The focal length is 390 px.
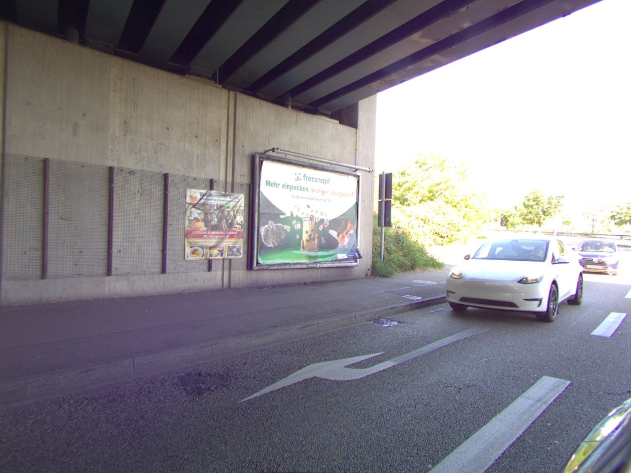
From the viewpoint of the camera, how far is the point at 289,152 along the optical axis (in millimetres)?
9311

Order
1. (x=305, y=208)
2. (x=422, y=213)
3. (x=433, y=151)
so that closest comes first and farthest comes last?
(x=305, y=208), (x=422, y=213), (x=433, y=151)

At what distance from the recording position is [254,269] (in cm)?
947

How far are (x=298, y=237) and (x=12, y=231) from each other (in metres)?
6.17

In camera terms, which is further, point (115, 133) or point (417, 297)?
point (417, 297)

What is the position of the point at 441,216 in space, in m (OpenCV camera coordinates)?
(15.45, -2.30, 49.14)

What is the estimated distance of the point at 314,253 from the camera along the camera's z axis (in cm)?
1065

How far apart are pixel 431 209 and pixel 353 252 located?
1601 inches

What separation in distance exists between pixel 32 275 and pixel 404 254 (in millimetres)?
13144

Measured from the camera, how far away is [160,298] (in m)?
7.32

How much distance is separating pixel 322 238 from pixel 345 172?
6.70 ft

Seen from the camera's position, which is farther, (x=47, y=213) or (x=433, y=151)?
(x=433, y=151)

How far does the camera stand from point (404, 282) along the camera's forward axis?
1129 cm

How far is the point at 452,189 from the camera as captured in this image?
56.8 metres

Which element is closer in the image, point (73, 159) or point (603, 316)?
point (73, 159)

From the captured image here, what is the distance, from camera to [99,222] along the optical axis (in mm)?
7068

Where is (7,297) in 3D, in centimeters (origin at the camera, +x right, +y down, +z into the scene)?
(-504, 95, 613)

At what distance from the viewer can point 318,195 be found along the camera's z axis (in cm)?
1083

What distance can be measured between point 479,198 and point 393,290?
56730 millimetres

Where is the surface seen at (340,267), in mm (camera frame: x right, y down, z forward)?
(706, 866, 11553)

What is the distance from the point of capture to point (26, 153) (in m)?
6.26

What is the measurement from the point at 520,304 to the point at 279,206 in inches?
221

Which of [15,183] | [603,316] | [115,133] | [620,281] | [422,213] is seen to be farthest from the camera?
[422,213]
